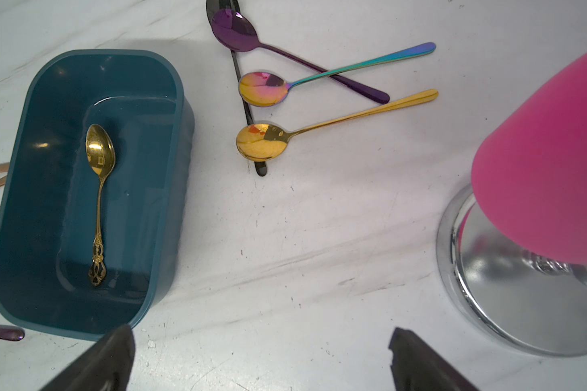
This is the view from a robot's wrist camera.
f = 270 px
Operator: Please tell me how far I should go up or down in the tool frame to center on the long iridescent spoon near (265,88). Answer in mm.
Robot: 50 millimetres up
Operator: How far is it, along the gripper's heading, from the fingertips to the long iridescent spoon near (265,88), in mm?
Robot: 237 millimetres
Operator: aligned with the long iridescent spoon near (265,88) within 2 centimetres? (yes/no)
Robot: No
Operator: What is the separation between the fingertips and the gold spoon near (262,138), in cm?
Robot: 20.2 centimetres
